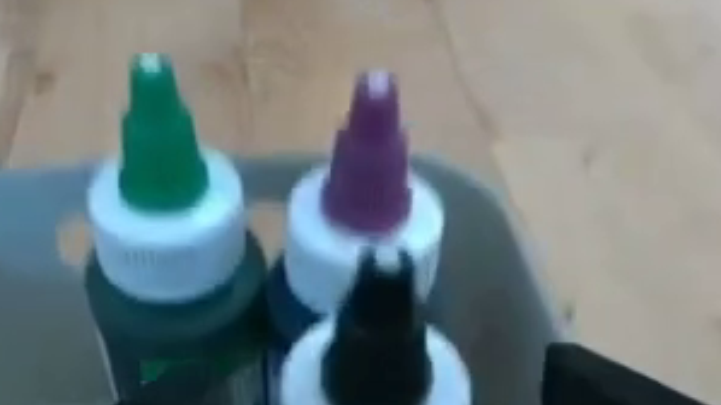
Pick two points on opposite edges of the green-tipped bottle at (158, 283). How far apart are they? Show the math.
Real size ≈ 3.2 cm
Endpoints: (88, 286), (263, 280)
Apparent size = √((263 − 88)² + (286 − 280)²) = 175 px
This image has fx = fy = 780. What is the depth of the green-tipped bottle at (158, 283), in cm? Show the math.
Depth = focal length × real size ÷ apparent size = 780 × 3.2 ÷ 175 = 14.3 cm
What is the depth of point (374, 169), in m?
0.123
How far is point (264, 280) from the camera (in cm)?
14.6
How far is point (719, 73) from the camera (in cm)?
35.6
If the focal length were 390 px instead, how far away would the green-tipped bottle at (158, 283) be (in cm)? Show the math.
Depth = focal length × real size ÷ apparent size = 390 × 3.2 ÷ 175 = 7.1 cm
